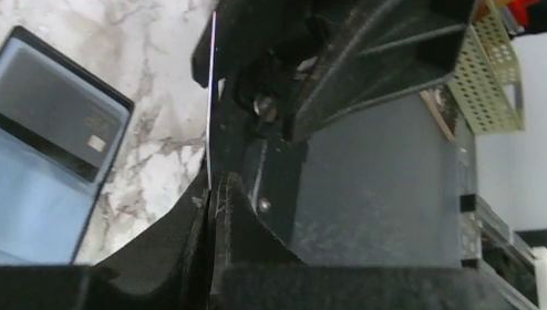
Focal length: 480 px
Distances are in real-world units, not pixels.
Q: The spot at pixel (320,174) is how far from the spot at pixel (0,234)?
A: approximately 34.0 cm
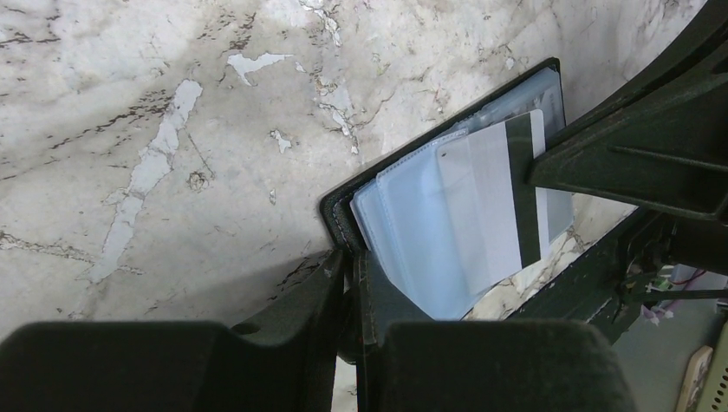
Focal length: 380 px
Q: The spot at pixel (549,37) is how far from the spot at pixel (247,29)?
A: approximately 16.3 cm
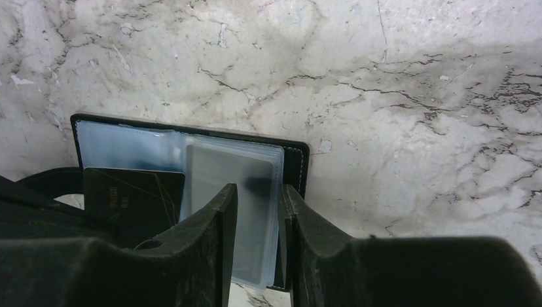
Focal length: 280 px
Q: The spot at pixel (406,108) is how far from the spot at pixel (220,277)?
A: approximately 11.2 cm
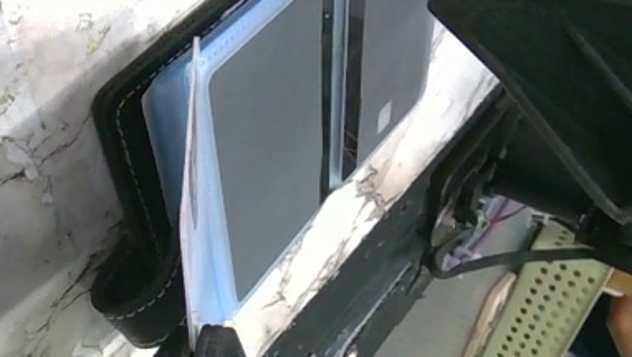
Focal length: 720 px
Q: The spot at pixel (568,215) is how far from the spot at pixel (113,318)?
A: approximately 34.3 cm
